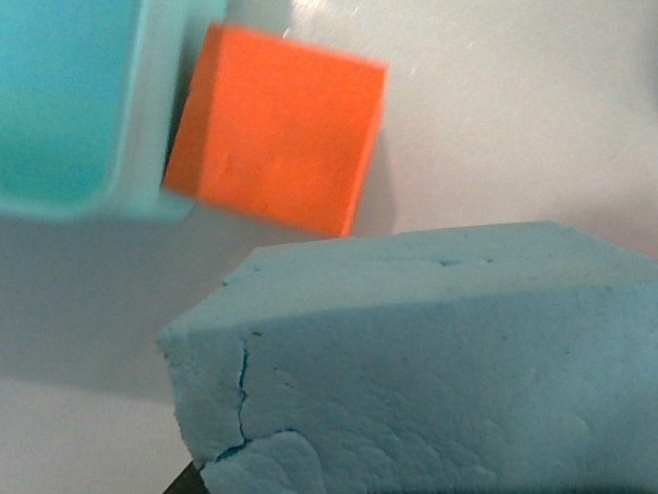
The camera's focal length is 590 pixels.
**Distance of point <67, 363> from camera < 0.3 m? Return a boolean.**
true

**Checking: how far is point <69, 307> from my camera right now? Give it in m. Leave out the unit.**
0.26

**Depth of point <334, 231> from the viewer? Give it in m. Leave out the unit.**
0.19

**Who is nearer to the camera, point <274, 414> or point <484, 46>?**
point <274, 414>

